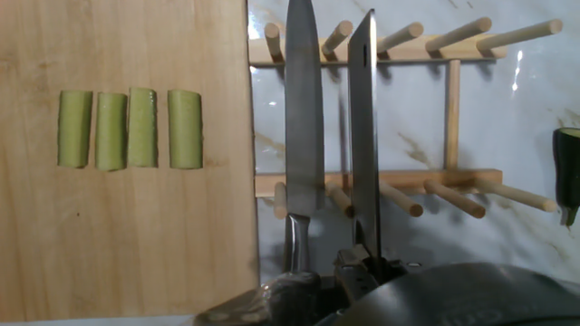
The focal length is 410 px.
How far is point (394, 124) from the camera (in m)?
0.36
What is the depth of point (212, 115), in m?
0.33
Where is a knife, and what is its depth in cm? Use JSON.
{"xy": [304, 120], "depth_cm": 32.3}
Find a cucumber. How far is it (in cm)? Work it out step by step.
Pixel: (75, 105)
Endpoints: (71, 166), (76, 90)
Size in pixels = sqrt((76 - 71)^2 + (166 - 90)^2) = 76 px
Physical size ≈ 5.9 cm
Distance = focal length * physical size / size in pixels = 410 * 5.9 / 76 = 31.8 cm
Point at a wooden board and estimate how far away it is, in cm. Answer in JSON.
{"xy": [128, 243], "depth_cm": 34.5}
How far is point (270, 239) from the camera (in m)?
0.36
